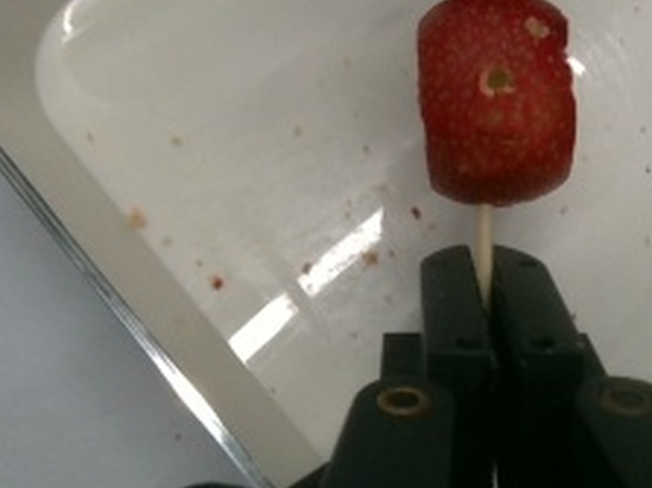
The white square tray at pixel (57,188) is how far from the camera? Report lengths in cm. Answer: Roughly 11.0 cm from the viewpoint.
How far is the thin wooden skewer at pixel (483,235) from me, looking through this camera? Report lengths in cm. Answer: Approximately 9.1 cm.
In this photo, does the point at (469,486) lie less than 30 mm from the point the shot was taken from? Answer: no
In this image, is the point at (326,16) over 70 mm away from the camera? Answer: yes
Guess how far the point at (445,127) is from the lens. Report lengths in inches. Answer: Roughly 3.3 in from the viewpoint.
